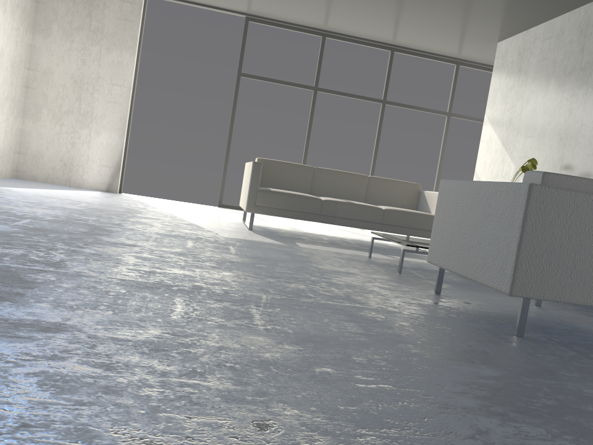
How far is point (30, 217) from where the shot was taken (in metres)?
3.35

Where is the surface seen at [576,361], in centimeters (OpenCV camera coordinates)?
(96, 48, 186)

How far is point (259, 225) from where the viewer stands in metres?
5.30

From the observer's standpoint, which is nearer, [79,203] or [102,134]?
[79,203]

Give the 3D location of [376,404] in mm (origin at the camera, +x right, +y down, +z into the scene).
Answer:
(176, 400, 1196)

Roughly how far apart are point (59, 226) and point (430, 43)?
543cm

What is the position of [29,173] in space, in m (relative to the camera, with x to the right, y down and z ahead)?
(-3.21, -0.60, 6.58)

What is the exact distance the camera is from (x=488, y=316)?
243cm

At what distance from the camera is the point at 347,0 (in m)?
5.89

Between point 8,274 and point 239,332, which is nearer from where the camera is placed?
point 239,332

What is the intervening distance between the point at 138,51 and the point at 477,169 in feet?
14.5

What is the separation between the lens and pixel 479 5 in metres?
5.46

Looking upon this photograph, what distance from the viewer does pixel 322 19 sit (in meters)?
6.72

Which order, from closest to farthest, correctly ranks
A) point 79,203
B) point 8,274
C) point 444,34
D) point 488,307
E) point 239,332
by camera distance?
point 239,332, point 8,274, point 488,307, point 79,203, point 444,34

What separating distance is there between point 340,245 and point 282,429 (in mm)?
3633

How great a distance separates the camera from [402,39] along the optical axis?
700cm

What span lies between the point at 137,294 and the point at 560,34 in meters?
5.13

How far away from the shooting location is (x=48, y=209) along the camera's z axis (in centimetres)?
393

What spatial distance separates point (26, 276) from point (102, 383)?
0.95 m

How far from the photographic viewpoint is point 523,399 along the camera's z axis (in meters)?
1.39

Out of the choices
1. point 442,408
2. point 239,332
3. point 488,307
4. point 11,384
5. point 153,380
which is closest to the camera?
point 11,384

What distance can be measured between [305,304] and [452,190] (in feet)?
3.42
